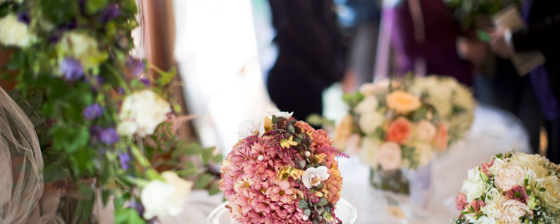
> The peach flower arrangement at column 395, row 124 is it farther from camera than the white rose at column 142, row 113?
yes
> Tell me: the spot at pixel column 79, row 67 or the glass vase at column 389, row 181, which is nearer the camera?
the spot at pixel column 79, row 67
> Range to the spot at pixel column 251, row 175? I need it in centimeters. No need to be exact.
about 89 centimeters
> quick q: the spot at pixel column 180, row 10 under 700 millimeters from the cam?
no
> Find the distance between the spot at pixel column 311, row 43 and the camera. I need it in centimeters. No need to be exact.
about 172 centimeters
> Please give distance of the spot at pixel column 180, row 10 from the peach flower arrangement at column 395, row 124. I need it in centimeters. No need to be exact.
about 87 centimeters
